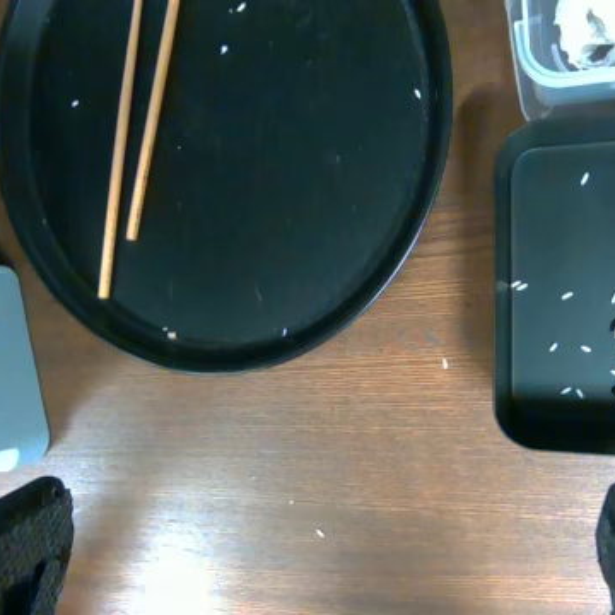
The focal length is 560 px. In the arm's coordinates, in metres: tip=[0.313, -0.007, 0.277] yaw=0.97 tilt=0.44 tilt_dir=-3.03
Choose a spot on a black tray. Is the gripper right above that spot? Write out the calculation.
Black tray: pixel (304, 128)
Spot straight below the gripper: (463, 318)
Gap right in the image ≈ -0.109 m
Gap up in the image ≈ 0.128 m
Image right, in the arm's axes = (cos(yaw), sin(yaw)) = (cos(0.97), sin(0.97)) = (0.565, 0.825)
Image up, in the arm's axes = (-sin(yaw), cos(yaw)) = (-0.825, 0.565)
Move = gap right × image right + gap up × image up = -0.109 × (0.565, 0.825) + 0.128 × (-0.825, 0.565) = (-0.167, -0.018) m
Target = tip + move = (0.313, -0.007) + (-0.167, -0.018) = (0.146, -0.025) m
Distance to move = √((-0.167)² + (-0.018)²) = 0.168 m
Lined up (within 0.02 m)? 0.168 ≥ 0.02, so no
